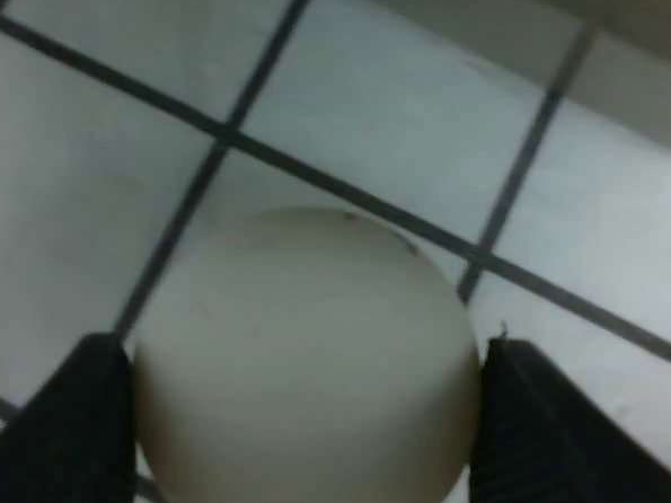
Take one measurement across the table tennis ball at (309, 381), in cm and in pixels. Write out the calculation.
True span ~ 3.7 cm
Opposite edges: (135, 381), (478, 381)
Span in the image = 478 - 135 = 343 px
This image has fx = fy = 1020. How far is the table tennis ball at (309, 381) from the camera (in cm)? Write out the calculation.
Depth = focal length * true span / span in the image = 1020 * 3.7 / 343 = 11.0 cm
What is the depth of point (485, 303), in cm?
13.7
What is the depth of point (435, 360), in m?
0.11
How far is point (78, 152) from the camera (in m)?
0.14
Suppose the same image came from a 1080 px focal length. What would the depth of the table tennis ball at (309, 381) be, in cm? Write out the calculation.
Depth = focal length * true span / span in the image = 1080 * 3.7 / 343 = 11.7 cm
